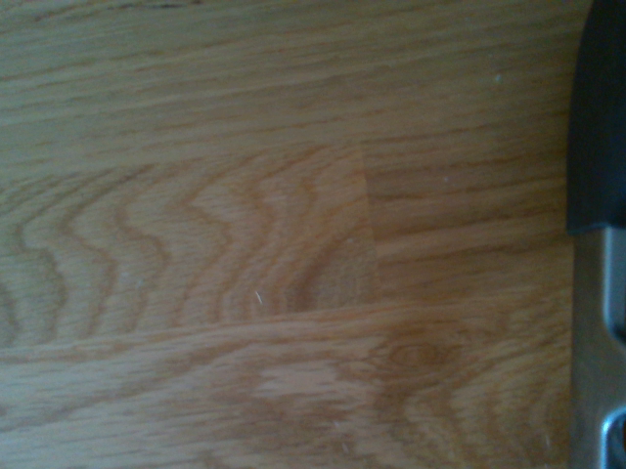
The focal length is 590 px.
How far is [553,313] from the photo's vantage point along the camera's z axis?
0.584ft

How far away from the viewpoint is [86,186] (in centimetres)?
18.2

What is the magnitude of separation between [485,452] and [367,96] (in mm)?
112

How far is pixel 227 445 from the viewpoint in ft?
0.563

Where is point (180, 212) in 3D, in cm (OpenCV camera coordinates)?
(-4.1, -0.5, 18.1)

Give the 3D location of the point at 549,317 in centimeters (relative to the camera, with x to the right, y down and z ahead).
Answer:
(7.0, 2.6, 17.8)

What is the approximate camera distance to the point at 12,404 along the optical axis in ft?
0.568

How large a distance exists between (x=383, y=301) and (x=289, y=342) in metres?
0.031

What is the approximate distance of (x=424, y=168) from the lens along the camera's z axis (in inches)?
7.19

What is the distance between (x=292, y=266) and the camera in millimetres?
179

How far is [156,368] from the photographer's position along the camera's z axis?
175 mm

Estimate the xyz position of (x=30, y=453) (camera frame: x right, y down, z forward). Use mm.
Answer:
(-81, 64, 171)

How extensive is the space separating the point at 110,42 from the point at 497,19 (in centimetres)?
12.2

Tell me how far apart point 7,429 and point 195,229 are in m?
0.078

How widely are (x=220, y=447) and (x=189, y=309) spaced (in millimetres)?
41

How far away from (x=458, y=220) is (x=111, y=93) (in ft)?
0.372

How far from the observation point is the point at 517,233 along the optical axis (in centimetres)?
18.1

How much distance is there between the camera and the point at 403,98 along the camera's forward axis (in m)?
0.185
